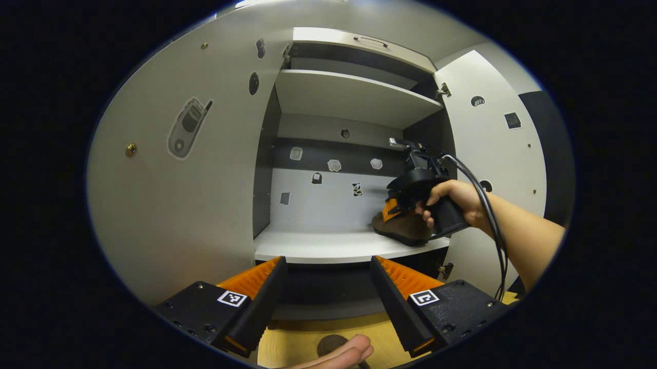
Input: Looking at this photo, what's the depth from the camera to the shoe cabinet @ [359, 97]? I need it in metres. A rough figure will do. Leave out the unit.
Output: 0.40
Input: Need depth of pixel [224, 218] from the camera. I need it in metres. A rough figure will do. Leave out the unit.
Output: 0.15
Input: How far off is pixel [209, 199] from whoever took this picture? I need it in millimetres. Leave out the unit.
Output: 116
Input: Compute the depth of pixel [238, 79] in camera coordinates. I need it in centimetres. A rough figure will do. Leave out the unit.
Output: 12
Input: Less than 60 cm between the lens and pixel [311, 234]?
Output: yes
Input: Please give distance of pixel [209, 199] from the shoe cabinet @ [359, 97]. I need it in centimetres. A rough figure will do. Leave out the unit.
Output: 46
